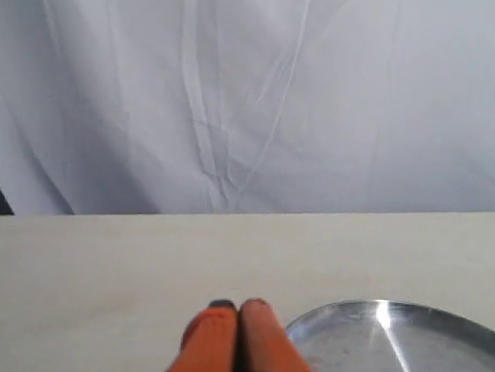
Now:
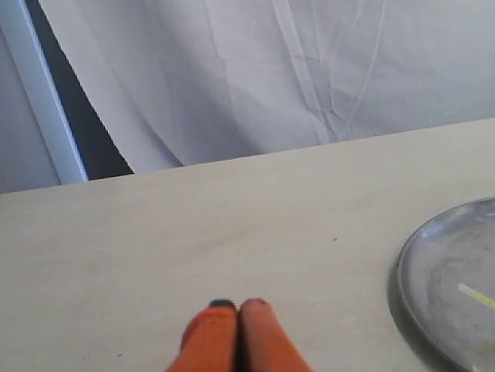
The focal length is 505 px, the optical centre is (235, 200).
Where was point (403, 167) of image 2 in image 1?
[284, 252]
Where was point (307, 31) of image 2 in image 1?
[212, 102]
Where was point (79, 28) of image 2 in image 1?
out of view
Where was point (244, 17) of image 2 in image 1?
[154, 77]
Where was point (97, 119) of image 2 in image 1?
out of view
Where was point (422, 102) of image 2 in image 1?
[308, 183]
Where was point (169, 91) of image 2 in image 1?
[65, 134]
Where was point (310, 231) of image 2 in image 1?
[189, 312]
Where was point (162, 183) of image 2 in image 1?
[42, 236]
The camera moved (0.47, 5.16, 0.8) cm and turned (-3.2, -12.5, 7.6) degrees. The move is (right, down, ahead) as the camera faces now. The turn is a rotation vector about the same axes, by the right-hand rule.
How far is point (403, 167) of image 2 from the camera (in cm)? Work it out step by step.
Same point in image 1: (284, 252)
Lens distortion: small
Corrected for the turn = (284, 252) rotated by (3.2, 12.5, -7.6) degrees = (404, 211)
Disparity in y = 211 − 167 = 44 px
Pixels from centre = 211 − 200 = 11 px
Depth = (focal length × move down − pixels from centre × move ahead) / disparity = (505 × 5.16 − 11 × 0.8) / 44 = (2605.8 − 8.8) / 44 = 2597 / 44 = 59.0 cm
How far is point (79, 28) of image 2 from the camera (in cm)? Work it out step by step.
Same point in image 1: out of view, so can't triangulate
Estimated depth ≈ 75.1 cm
